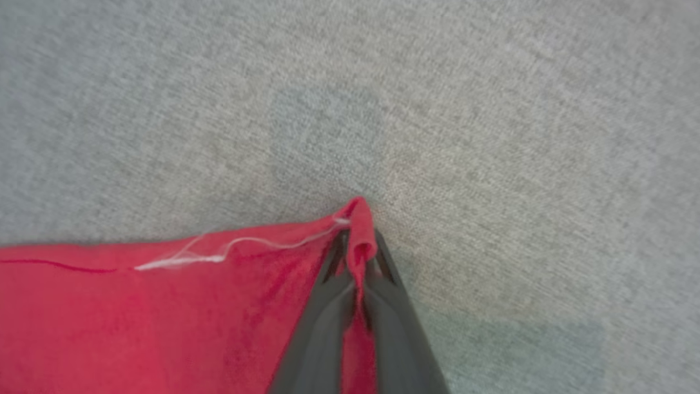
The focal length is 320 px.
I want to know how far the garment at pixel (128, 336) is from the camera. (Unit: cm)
9.2

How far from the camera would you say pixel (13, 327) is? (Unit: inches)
3.6

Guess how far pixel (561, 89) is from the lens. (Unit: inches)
3.7

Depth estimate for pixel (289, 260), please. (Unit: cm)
9.2

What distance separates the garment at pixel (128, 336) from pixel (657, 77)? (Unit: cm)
18.1

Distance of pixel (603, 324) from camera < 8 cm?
no

